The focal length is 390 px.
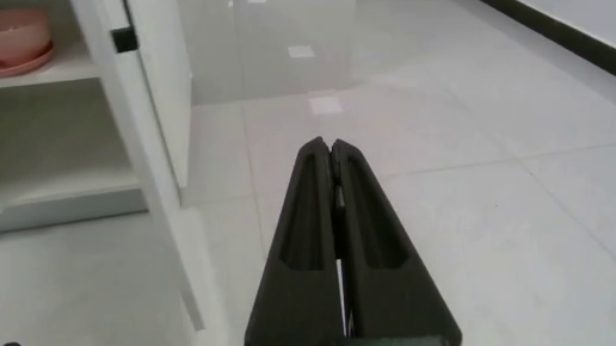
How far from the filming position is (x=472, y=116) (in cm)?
127.5

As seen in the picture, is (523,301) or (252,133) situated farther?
(252,133)

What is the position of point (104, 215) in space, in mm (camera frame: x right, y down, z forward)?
(-529, 110, 1001)

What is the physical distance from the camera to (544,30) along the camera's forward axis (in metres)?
1.731

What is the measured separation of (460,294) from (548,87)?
37.34 inches

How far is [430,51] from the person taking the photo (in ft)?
5.209

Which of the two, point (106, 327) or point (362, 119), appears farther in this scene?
point (362, 119)

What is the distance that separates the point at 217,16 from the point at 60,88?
0.532m

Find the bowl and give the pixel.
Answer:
(5, 30)

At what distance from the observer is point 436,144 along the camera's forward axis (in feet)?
3.871

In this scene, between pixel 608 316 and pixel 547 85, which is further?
pixel 547 85

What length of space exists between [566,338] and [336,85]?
3.442ft

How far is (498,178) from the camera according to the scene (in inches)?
42.63

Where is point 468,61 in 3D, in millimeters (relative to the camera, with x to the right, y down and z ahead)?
(629, -439, 1523)

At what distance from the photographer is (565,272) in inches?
34.65

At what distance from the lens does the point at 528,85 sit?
4.576ft

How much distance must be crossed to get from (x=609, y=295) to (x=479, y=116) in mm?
628

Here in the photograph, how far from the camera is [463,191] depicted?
3.442 feet
